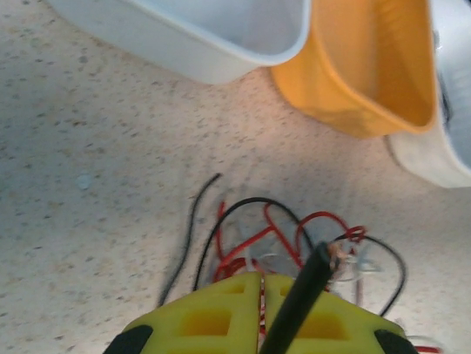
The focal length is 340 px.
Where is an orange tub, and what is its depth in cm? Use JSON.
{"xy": [360, 76], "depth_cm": 35.7}
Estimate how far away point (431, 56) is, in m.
0.324
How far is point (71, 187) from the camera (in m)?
0.177
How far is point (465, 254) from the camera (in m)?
0.421
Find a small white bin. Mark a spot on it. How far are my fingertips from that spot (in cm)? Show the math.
Where the fingertips would meet: pixel (262, 291), depth ≈ 9.3 cm
Small white bin: pixel (211, 19), depth ≈ 25.3 cm
Forward = object depth - fingertip depth = 25.3 - 9.3 = 16.0 cm
Right of the fingertips ≈ -3.5 cm
Down from the fingertips ≈ -14.4 cm
Total distance = √(forward² + right² + down²) = √(16.0² + (-3.5)² + (-14.4)²) = 21.8 cm
